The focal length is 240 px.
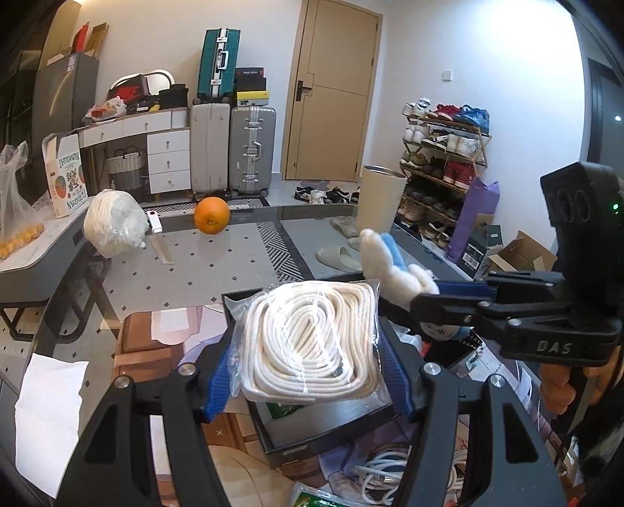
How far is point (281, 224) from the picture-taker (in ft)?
1.519

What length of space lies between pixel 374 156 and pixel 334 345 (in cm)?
268.0

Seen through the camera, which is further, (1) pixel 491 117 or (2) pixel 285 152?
(2) pixel 285 152

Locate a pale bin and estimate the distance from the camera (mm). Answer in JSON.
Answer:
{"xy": [380, 195], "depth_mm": 395}

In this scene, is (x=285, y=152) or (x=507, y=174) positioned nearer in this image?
(x=507, y=174)

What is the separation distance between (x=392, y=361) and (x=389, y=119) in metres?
2.576

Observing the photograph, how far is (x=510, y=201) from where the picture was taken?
3.614 ft

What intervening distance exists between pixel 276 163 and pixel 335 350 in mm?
2408

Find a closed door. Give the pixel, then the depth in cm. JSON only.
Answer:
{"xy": [335, 90], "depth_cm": 200.1}

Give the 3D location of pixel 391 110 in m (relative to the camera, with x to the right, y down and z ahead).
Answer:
(0.818, -1.515, 1.999)

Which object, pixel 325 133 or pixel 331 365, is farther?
pixel 325 133

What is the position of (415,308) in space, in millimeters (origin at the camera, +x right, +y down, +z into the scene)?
(67, 32, 142)

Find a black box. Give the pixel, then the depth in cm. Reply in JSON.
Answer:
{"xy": [332, 433], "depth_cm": 9.5}

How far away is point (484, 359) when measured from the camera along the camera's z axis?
218 mm

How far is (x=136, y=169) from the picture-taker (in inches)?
55.20

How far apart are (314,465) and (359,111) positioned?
2.784 meters

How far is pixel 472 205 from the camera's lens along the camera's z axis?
118.5cm

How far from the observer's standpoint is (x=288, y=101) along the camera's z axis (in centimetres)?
192.7

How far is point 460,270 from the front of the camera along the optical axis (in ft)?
4.279

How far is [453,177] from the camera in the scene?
1.310 m

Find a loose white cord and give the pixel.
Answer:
(386, 472)

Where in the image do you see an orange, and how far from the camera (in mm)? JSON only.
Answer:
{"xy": [211, 215], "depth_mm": 361}
